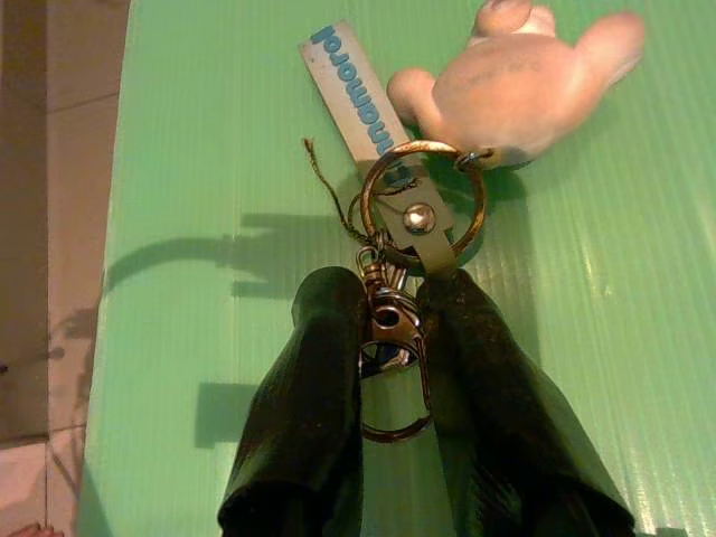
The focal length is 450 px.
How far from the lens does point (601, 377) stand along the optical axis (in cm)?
9.8

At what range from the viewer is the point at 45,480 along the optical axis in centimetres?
64.0

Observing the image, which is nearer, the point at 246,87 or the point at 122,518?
the point at 122,518

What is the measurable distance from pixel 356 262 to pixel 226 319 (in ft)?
0.119

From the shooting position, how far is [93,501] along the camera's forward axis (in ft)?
0.354

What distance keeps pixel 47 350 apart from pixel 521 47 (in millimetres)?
809

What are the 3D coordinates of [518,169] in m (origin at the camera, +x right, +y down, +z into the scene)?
(0.042, -0.025, 0.119)

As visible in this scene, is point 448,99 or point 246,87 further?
point 246,87

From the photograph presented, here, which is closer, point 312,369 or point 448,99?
point 312,369

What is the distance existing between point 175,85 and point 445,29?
0.270 feet

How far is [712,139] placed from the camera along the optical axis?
10.9 centimetres

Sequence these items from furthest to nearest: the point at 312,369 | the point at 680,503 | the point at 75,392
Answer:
the point at 75,392 → the point at 680,503 → the point at 312,369

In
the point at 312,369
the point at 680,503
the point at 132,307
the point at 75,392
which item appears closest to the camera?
the point at 312,369

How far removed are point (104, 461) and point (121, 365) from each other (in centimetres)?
2.3

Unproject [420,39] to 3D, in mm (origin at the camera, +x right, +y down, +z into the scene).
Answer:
(18, -68, 135)

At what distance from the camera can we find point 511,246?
114 mm

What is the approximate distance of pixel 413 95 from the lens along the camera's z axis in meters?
0.114

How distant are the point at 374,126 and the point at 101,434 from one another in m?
0.105

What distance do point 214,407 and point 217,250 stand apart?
4.1 centimetres

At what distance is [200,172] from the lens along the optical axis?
12.9 cm

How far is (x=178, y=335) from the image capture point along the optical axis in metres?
0.113

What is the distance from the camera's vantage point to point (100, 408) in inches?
4.49

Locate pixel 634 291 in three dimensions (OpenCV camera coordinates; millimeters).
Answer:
(62, 6, 101)
